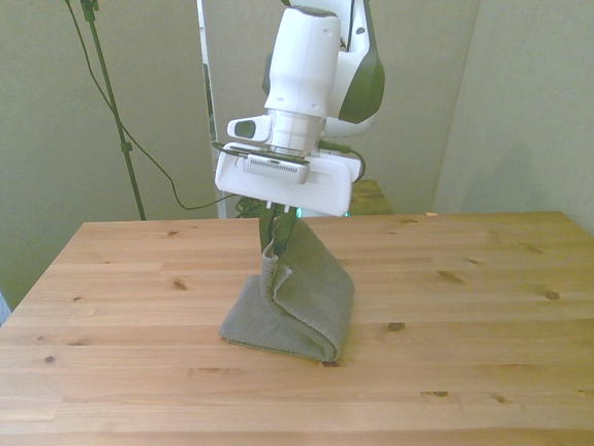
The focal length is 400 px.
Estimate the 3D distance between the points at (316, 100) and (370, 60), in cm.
13.4
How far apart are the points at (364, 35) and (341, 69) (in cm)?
10.4
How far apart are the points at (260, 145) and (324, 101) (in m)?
0.103
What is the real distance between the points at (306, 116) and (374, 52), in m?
0.195
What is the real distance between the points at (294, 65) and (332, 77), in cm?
5.6
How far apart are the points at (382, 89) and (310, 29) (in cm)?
16.1
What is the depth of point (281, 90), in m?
0.517
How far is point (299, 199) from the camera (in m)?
0.567
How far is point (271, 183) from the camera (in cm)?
57.3
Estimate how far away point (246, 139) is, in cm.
55.4
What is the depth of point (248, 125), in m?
0.547
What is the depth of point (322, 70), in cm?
50.5
